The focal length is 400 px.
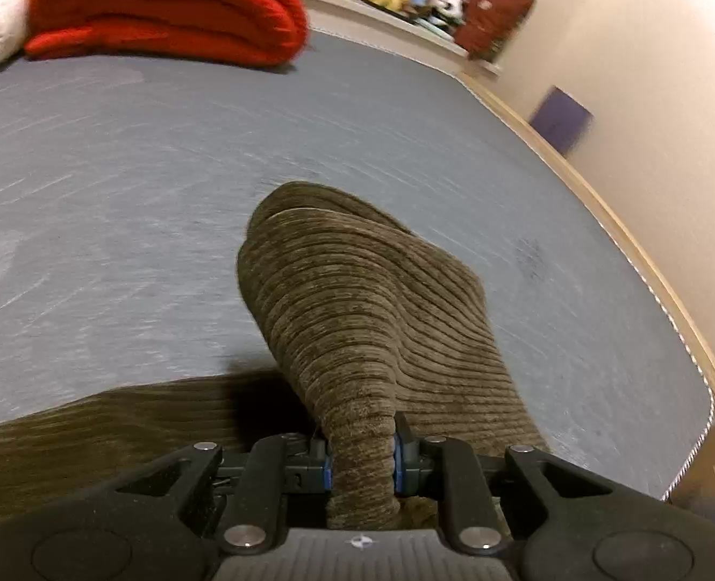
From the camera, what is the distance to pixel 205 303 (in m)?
0.33

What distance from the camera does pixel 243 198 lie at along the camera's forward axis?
44.5 cm

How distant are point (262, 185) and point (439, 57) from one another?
131.0cm

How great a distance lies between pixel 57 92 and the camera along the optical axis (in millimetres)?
447

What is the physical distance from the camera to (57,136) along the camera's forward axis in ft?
1.27

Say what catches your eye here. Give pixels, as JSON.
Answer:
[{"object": "pants", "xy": [354, 307]}]

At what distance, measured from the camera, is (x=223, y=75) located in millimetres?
668

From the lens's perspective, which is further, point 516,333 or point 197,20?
point 197,20

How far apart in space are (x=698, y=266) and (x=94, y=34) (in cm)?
177.6

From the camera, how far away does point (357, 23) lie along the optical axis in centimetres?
120.7

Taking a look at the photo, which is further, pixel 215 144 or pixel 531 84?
pixel 531 84

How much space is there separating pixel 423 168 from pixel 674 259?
1.07m

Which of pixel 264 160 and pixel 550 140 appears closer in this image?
pixel 264 160

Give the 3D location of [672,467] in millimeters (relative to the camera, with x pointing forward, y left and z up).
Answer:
(447, -500, -265)

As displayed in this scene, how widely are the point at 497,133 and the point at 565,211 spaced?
14.09 inches

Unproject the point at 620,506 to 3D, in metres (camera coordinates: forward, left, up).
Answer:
(0.058, -0.052, -0.041)

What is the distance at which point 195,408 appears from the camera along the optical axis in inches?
9.11

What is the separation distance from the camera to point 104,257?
31.5 centimetres
